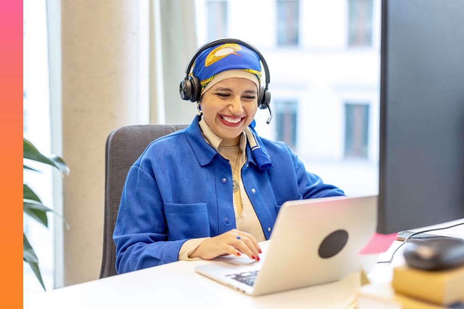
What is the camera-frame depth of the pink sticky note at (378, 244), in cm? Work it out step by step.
Opposite edges: (360, 254), (397, 233)
True span across the view ≈ 8.0 cm
Span in pixels = sqrt((397 - 360)^2 + (254 - 233)^2) = 43 px
Focal length ≈ 490 px
Distance from the camera = focal length * true span / span in pixels = 490 * 8.0 / 43 = 91.2 cm
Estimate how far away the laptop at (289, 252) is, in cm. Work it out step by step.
Opposite edges: (195, 267), (373, 235)
True span across the view ≈ 30.0 cm
Span in pixels = sqrt((373 - 195)^2 + (267 - 235)^2) = 181 px
Distance from the camera = focal length * true span / span in pixels = 490 * 30.0 / 181 = 81.2 cm
